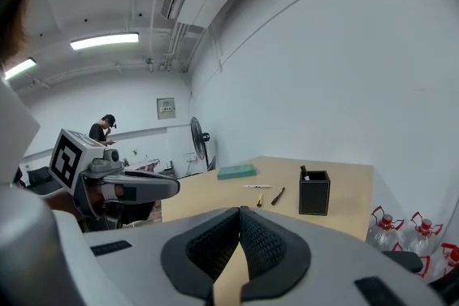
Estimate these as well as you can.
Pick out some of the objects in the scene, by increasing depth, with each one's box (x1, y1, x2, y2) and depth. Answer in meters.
black pen holder: [299, 170, 331, 216], 0.307 m
teal box: [217, 164, 257, 180], 0.767 m
black electric fan: [191, 117, 210, 167], 1.929 m

